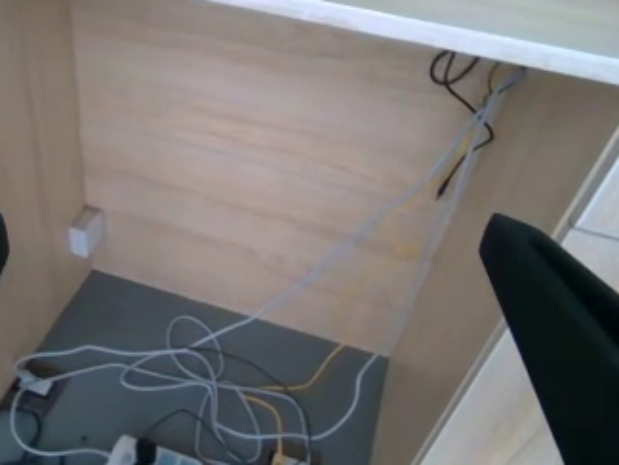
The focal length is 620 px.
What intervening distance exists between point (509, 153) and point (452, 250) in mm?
242

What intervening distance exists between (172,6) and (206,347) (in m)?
0.707

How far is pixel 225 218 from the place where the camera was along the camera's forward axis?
128.5cm

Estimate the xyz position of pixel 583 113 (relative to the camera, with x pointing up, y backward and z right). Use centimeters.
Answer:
(11.0, -64.7, 25.2)

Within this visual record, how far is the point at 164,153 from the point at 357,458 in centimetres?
70.5

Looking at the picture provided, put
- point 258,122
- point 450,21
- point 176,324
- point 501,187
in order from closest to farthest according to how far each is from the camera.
point 450,21 < point 501,187 < point 258,122 < point 176,324

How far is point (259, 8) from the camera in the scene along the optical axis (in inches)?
20.24

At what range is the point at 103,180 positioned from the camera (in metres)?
1.279

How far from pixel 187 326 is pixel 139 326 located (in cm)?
10.7

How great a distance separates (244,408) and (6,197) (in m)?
0.628

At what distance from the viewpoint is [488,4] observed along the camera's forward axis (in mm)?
549

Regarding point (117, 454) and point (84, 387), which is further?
point (84, 387)

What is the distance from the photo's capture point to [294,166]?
1.177 m

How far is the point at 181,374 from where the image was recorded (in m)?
1.310

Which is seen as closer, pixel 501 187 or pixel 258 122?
pixel 501 187

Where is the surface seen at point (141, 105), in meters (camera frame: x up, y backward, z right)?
(0.234, -1.150, -0.309)

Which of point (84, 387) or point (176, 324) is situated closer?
point (84, 387)

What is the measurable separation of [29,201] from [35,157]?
0.085m

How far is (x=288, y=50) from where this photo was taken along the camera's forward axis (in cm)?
104.1

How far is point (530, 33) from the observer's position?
51.4 centimetres

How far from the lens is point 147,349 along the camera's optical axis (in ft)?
4.384

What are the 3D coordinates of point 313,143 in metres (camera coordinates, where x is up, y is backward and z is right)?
(0.155, -1.142, 0.005)

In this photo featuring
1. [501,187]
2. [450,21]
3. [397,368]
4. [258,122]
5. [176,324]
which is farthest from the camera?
[176,324]
